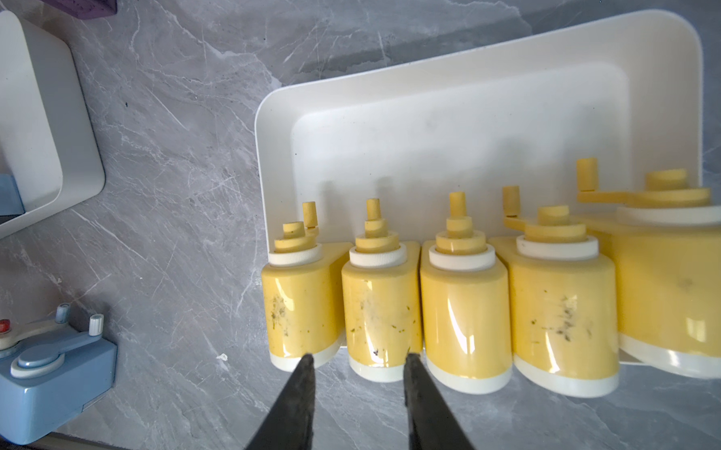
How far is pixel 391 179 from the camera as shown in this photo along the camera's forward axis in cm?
22.5

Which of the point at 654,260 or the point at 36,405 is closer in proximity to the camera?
the point at 654,260

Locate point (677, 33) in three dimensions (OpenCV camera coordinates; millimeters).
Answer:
(170, -96, 142)

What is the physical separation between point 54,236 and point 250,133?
311 millimetres

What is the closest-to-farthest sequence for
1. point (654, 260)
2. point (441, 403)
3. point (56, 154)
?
point (441, 403)
point (654, 260)
point (56, 154)

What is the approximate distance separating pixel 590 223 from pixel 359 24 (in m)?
0.214

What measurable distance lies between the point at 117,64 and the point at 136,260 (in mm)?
204

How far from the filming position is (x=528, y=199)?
0.660 feet

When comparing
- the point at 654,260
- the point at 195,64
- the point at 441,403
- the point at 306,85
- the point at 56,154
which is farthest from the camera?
the point at 56,154

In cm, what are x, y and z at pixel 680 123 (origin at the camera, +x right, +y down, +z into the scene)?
(17.9, -5.3, 15.0)

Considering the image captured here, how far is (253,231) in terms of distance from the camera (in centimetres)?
26.9

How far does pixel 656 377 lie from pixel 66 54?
621mm

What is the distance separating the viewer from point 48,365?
0.280 m

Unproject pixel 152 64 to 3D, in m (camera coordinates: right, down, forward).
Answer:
(-0.218, -0.158, 0.279)

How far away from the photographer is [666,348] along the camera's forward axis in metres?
0.123

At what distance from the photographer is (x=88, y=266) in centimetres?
33.4

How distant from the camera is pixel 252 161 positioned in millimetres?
261

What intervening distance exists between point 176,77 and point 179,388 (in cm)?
31.8

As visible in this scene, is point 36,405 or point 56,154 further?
point 56,154

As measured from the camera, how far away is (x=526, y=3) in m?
0.190

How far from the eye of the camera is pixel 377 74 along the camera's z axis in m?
0.185

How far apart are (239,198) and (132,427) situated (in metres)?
0.313

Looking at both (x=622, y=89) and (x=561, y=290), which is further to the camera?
(x=622, y=89)
